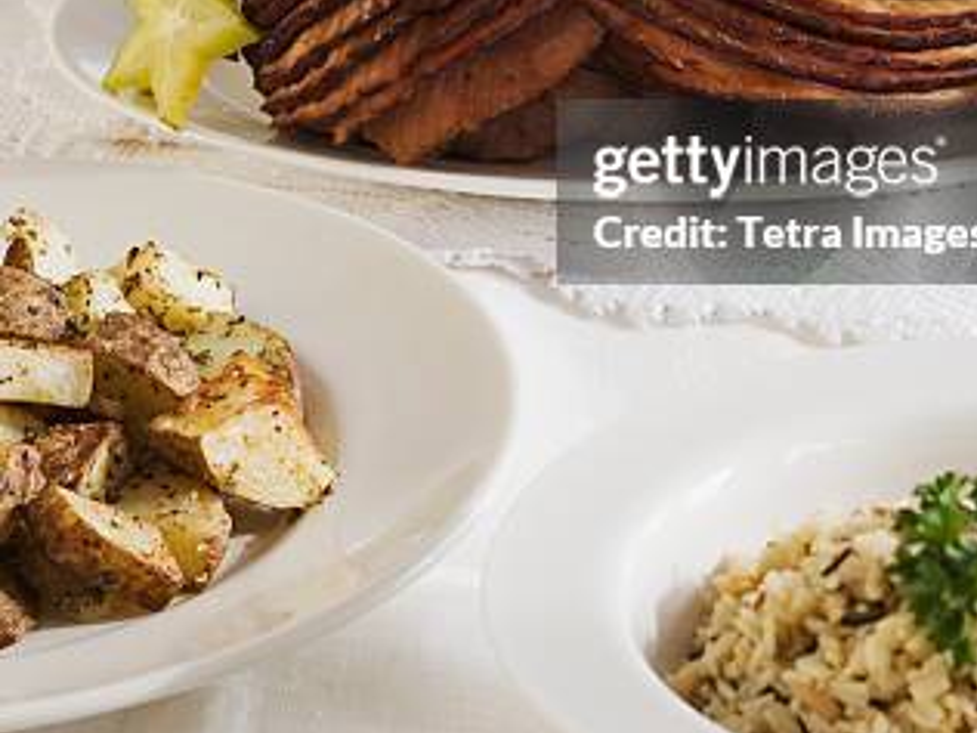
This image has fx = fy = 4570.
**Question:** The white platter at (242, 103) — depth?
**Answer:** Somewhere near 145.5cm.

